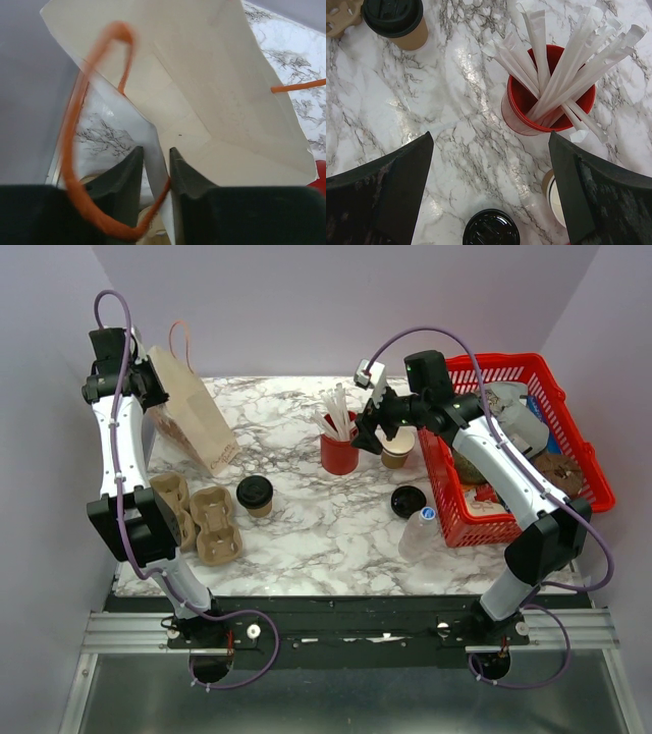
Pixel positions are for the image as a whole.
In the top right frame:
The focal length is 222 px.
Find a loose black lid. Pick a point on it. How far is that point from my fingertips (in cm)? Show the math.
Where the fingertips would meet: at (490, 140), depth ≈ 14.9 cm
Loose black lid: at (491, 229), depth ≈ 34.9 cm
Ahead = object depth - fingertip depth = 34.9 - 14.9 = 20.0 cm
Right of the fingertips ≈ -0.7 cm
Down from the fingertips ≈ 16.9 cm
Distance = sqrt(ahead^2 + right^2 + down^2) = sqrt(20.0^2 + (-0.7)^2 + 16.9^2) = 26.2 cm
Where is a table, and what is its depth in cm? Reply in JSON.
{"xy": [489, 135], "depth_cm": 40.3}
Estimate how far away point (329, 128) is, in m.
0.391
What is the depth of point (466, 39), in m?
0.430
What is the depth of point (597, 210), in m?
0.079
